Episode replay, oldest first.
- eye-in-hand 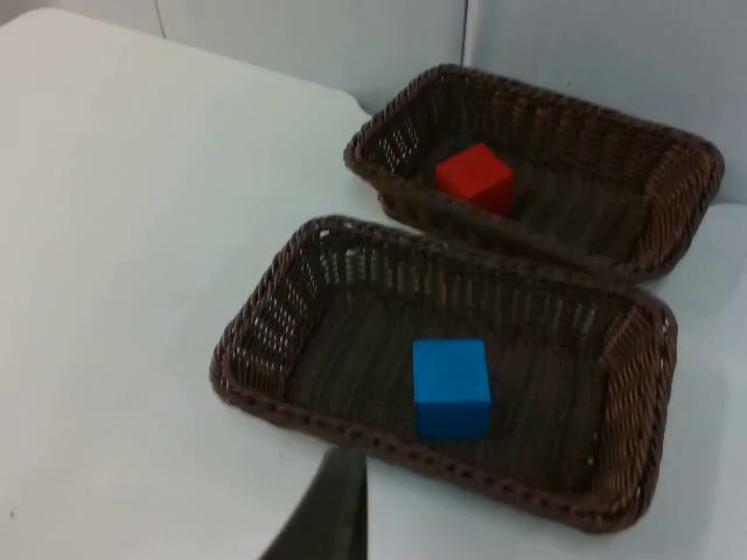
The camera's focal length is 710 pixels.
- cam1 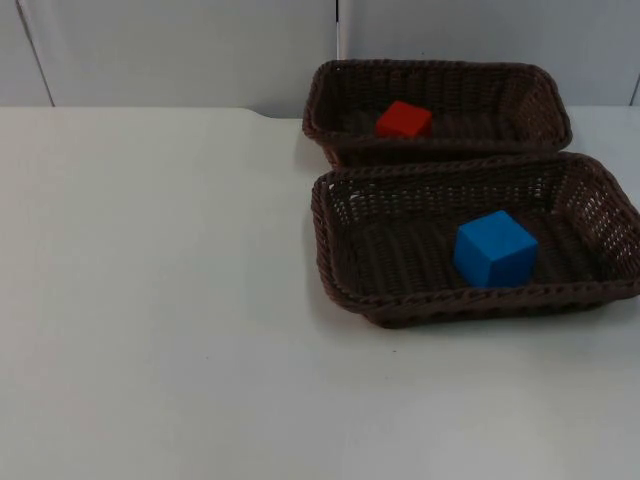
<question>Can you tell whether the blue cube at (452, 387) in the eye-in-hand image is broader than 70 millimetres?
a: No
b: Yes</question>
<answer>a</answer>
